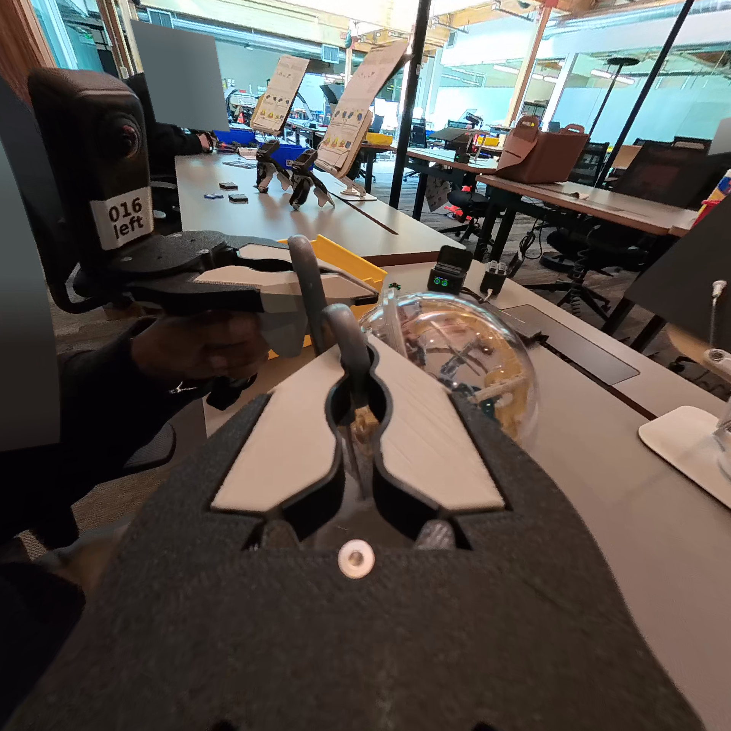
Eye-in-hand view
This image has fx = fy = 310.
sensor-to-spot at <625, 179> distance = 2039 mm
range to the spot at <368, 438> = 193 mm
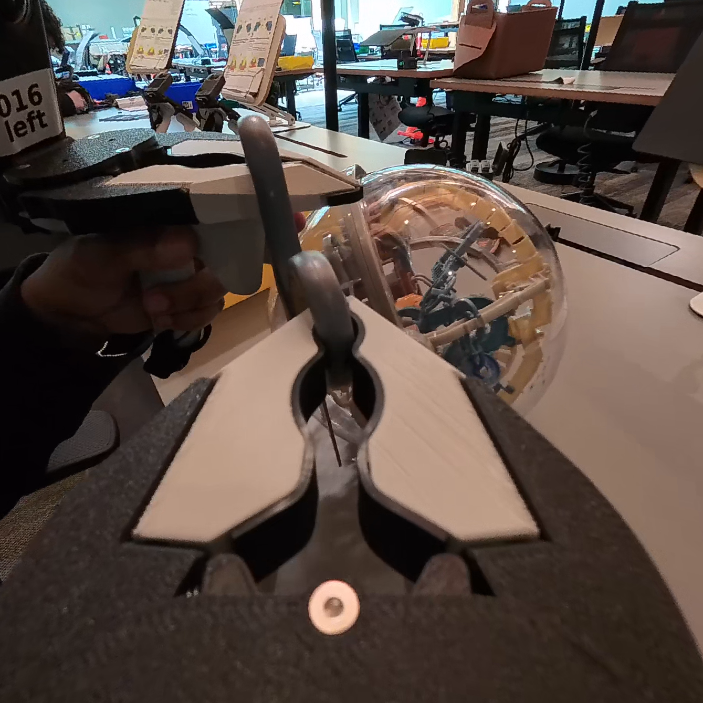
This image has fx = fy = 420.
sensor-to-spot at <214, 387> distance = 93 mm
range to the spot at <45, 217> = 173 mm
